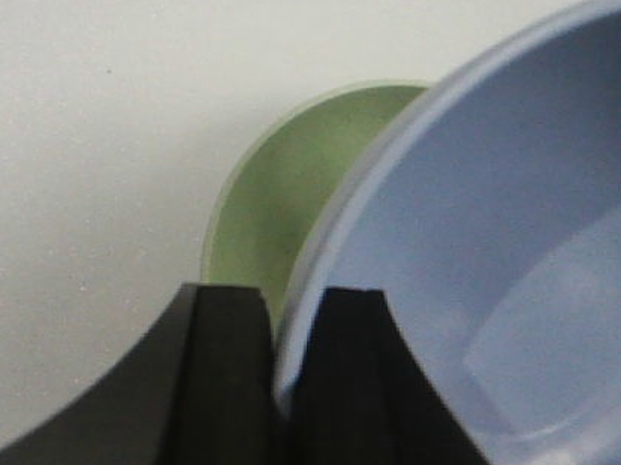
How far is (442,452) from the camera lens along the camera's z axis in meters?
0.081

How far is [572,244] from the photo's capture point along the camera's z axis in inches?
6.41

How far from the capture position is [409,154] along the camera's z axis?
13.3cm

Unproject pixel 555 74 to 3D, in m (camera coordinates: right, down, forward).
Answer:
(0.044, -0.028, 0.131)

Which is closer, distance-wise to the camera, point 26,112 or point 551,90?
point 551,90

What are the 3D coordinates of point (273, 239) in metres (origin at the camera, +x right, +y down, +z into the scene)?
(-0.013, 0.003, 0.260)

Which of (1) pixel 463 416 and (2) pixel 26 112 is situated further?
(2) pixel 26 112

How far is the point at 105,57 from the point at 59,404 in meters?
0.135

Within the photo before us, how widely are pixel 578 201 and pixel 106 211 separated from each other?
0.187 metres

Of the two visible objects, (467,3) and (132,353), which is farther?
(467,3)

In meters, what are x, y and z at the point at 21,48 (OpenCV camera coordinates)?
(-0.115, -0.073, 0.284)

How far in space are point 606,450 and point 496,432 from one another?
2.5 cm

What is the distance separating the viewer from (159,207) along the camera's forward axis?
0.946ft

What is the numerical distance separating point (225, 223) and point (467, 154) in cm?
11.3

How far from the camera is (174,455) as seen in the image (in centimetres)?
7.9

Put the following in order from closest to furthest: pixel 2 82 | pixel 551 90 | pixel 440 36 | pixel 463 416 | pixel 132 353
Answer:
pixel 132 353 → pixel 551 90 → pixel 463 416 → pixel 2 82 → pixel 440 36

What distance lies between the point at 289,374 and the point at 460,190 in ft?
0.210

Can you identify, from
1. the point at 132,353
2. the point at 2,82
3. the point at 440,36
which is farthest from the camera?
the point at 440,36

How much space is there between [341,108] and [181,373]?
0.546 ft

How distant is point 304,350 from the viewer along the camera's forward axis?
0.328ft

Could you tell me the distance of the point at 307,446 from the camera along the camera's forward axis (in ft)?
0.268

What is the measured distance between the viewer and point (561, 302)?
16.6cm

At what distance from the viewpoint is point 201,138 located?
29.2 centimetres
